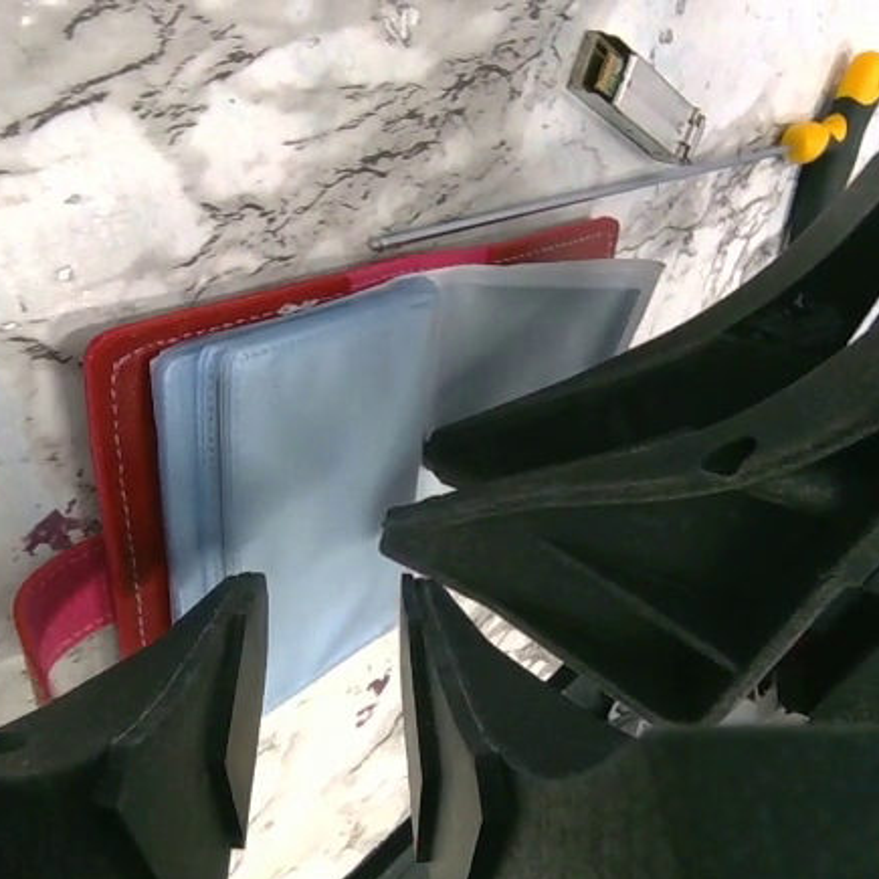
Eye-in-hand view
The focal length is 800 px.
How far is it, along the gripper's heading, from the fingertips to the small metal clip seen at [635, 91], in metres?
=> around 0.122 metres
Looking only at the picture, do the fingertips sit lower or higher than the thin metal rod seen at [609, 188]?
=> lower
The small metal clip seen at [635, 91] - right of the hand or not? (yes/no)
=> yes
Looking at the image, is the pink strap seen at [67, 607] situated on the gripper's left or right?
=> left
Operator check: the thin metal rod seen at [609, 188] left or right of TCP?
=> right
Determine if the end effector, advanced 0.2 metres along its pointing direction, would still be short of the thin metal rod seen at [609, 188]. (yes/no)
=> no
